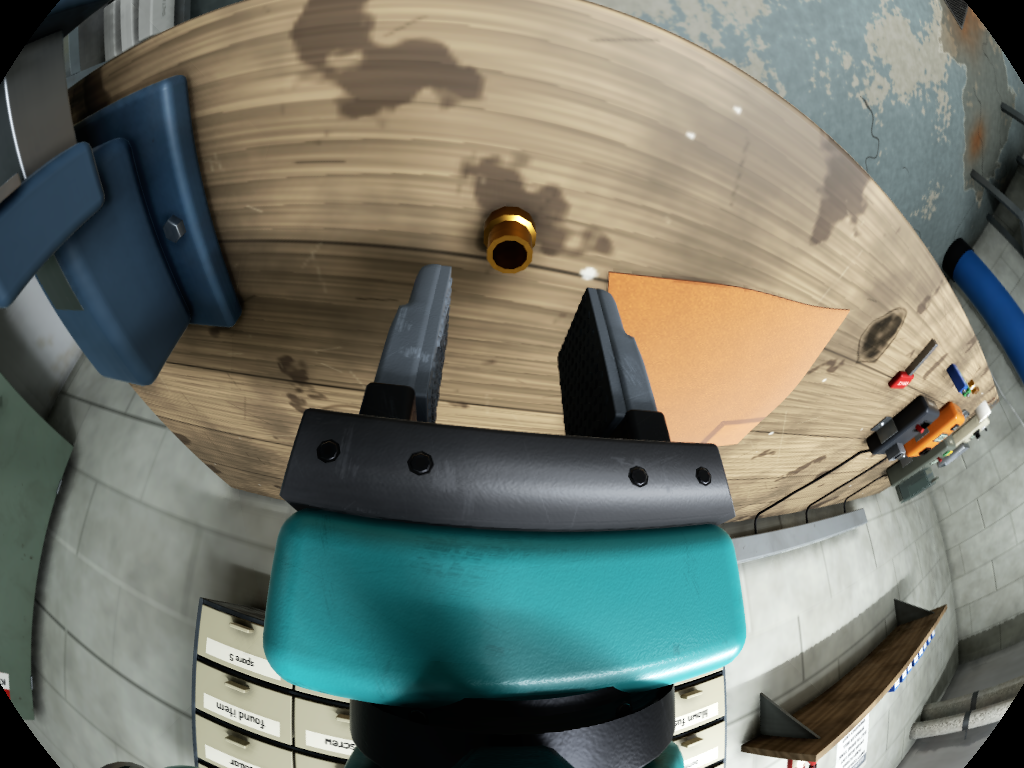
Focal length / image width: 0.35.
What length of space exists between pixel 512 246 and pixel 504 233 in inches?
1.04

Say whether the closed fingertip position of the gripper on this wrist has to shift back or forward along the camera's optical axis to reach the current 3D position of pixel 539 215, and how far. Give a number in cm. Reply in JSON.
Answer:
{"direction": "forward", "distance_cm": 3.4}

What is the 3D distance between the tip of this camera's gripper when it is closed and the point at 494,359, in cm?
12.2

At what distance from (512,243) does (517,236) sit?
30mm

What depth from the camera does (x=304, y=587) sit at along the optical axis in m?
0.044

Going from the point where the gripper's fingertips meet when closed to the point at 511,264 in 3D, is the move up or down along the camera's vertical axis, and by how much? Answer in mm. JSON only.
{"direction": "up", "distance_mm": 31}

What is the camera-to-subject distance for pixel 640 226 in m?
0.165

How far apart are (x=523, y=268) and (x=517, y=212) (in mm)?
28

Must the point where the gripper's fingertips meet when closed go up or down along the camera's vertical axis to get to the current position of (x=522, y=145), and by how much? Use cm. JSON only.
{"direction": "up", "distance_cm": 8.1}

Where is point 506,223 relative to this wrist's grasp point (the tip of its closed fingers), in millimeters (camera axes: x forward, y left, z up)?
(23, 2, 48)

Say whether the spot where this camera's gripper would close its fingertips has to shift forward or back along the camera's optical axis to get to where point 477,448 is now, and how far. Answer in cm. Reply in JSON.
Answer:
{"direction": "back", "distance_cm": 6.3}

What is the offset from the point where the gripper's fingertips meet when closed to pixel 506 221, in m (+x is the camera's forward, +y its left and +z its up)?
(0.024, 0.002, 0.050)

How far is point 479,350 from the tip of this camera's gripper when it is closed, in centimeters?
11.6

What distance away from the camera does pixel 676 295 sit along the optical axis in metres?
0.199

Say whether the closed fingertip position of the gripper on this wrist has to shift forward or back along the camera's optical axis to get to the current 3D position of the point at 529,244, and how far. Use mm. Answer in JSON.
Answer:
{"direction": "forward", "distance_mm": 20}

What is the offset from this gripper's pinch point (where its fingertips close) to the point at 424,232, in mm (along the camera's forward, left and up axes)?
(40, 45, 53)

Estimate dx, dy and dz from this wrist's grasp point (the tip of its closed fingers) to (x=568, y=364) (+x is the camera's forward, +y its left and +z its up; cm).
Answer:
(0.1, -2.1, -1.8)

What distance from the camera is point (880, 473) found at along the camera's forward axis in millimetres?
625

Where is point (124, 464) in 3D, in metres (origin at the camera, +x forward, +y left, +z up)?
(0.471, 0.921, -0.191)

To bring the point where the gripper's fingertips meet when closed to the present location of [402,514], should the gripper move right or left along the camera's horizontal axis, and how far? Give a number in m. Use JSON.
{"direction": "left", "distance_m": 0.018}
